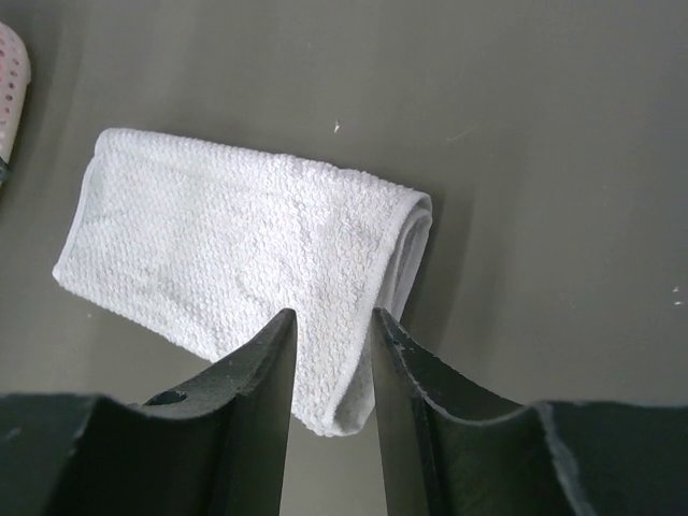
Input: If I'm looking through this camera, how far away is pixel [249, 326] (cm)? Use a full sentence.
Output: The distance between the lens and pixel [249, 326] is 22.7 cm.
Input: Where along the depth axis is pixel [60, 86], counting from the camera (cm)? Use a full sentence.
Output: The distance from the camera to pixel [60, 86] is 36.7 cm.
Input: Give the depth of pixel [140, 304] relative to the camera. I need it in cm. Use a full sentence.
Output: The camera is separated from pixel [140, 304] by 26.4 cm.
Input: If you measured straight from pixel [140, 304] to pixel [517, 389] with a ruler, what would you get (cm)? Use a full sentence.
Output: Between pixel [140, 304] and pixel [517, 389], the distance is 22.1 cm.
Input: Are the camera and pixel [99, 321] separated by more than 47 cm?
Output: No.
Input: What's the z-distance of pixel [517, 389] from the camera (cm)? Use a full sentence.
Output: Pixel [517, 389] lies at roughly 18.6 cm from the camera.
